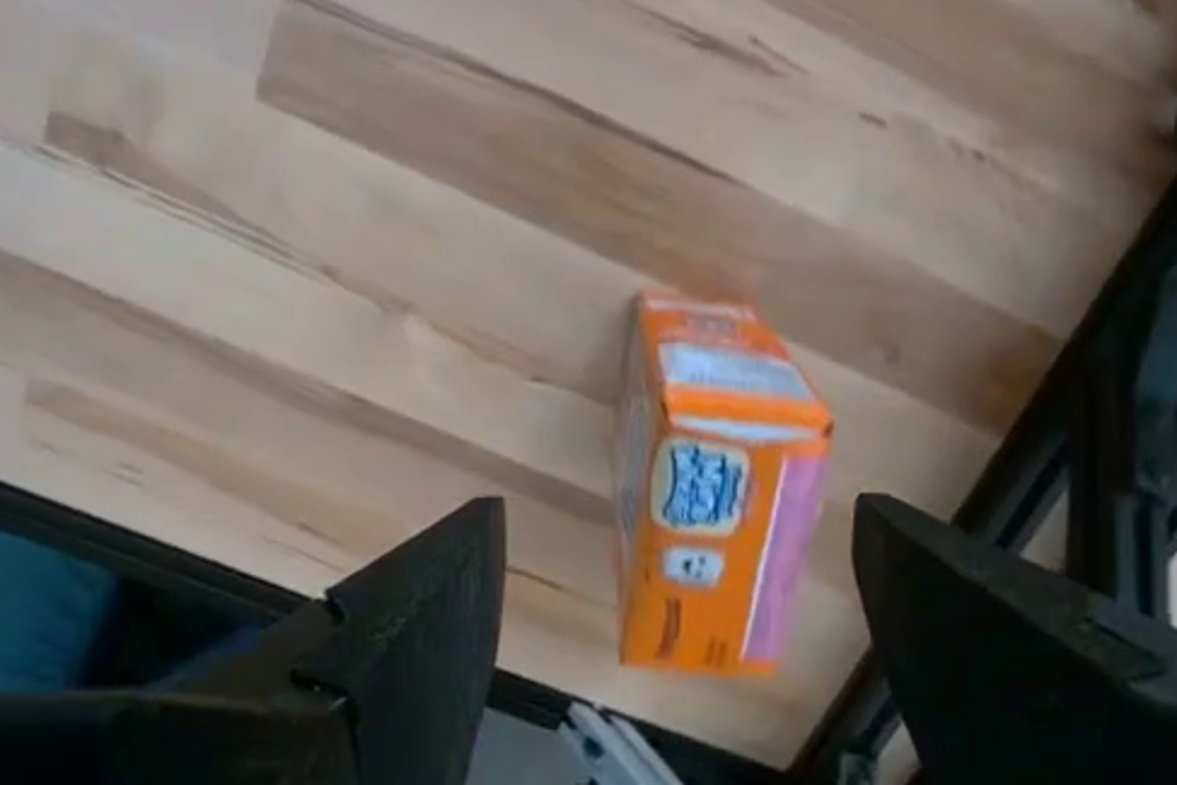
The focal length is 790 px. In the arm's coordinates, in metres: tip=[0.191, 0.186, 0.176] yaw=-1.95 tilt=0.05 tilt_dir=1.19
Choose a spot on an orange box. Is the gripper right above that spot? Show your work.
Orange box: at (726, 416)
Where the gripper would land: (668, 260)
Gap right in the picture: about 0.011 m
Gap up in the picture: about -0.012 m
Picture right, in the arm's axes = (cos(yaw), sin(yaw)) = (cos(-1.95), sin(-1.95)) = (-0.370, -0.929)
Picture up, in the arm's axes = (-sin(yaw), cos(yaw)) = (0.929, -0.370)
Move = gap right * picture right + gap up * picture up = 0.011 * (-0.370, -0.929) + (-0.012) * (0.929, -0.370) = (-0.015, -0.006) m
Goal = tip + move = (0.191, 0.186) + (-0.015, -0.006) = (0.176, 0.180) m
Length of the move = sqrt((-0.015)^2 + (-0.006)^2) = 0.016 m
Lined up (within 0.02 m)? 0.016 < 0.02, so yes
